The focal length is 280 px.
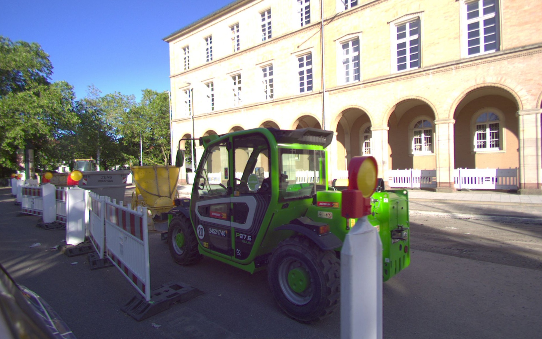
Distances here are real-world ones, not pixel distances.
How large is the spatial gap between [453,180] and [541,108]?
4.11 m

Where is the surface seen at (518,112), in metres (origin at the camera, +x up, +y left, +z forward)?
(2.26, -10.42, 11.67)

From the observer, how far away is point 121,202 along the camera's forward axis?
12.8 meters

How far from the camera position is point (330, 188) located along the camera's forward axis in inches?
141

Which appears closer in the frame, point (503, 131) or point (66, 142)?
point (503, 131)

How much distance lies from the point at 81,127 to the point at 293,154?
137ft

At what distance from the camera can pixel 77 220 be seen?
274 inches

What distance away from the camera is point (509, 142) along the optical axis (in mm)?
14220

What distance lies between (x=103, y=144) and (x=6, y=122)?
10522mm

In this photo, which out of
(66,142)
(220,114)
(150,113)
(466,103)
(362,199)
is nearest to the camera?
(362,199)

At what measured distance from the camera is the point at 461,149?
1551 cm

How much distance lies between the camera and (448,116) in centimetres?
1324

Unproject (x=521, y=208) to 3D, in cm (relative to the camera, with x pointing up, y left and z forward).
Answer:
(-128, -836, 926)

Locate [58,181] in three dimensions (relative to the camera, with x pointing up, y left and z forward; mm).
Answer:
(-707, 11997, 16242)

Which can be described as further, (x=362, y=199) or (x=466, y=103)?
(x=466, y=103)

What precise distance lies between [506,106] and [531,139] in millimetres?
3697

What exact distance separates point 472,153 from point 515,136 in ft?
6.26

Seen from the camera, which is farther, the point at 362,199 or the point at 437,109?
the point at 437,109

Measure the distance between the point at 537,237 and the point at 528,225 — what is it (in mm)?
1634

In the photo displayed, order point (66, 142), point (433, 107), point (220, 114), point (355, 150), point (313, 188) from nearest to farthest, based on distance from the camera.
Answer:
point (355, 150) → point (313, 188) → point (433, 107) → point (220, 114) → point (66, 142)

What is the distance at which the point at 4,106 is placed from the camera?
2737 cm

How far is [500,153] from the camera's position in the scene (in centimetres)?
1445

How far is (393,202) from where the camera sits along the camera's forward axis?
2821mm
